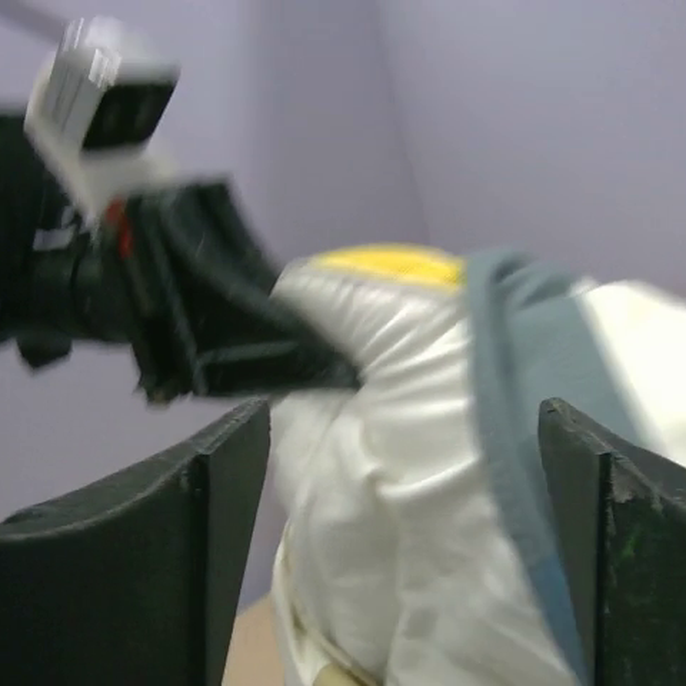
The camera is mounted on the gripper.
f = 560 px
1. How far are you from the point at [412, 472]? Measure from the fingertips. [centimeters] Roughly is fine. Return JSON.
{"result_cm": 8}
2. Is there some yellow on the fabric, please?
Yes, near its top.
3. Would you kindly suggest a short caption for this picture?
Robot gripper handling crumpled fabric
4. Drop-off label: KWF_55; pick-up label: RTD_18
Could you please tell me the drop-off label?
The drop-off label is KWF_55.
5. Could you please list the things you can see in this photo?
I can see a piece of crumpled fabric, a black and white robot arm with a gripper, two dark gripper jaws at the bottom edges, and a plain pale wall.
